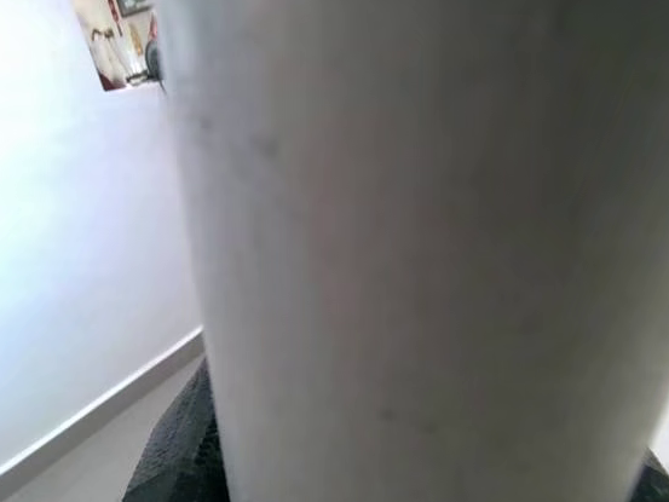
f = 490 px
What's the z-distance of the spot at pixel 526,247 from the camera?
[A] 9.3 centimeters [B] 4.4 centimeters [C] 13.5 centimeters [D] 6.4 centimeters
[B] 4.4 centimeters
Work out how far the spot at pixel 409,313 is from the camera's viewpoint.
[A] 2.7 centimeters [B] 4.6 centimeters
[B] 4.6 centimeters
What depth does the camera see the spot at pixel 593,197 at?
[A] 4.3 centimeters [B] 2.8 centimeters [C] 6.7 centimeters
[A] 4.3 centimeters
